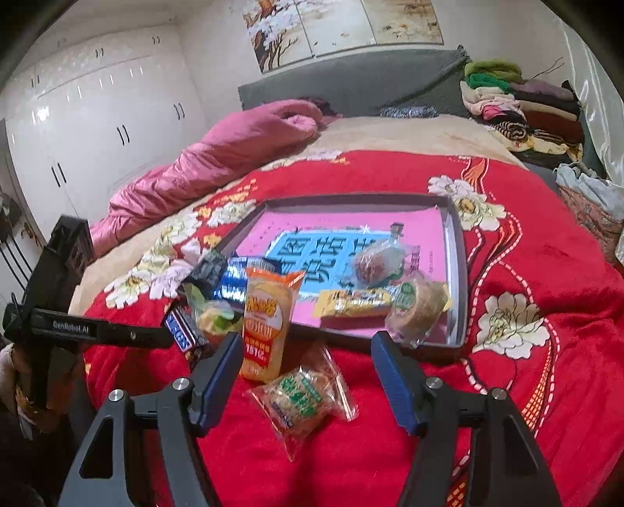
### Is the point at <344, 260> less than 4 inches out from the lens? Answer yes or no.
no

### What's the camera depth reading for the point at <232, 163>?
30.0 inches

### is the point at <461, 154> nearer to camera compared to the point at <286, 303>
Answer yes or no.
no

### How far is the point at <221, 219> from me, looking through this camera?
15.9 inches

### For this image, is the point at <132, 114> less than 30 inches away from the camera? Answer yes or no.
no

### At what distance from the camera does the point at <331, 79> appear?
61.2 inches

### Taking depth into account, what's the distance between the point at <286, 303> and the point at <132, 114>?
109.1 inches

